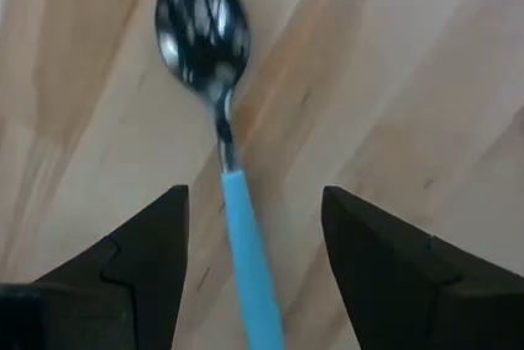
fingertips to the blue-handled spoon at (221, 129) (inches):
1.4
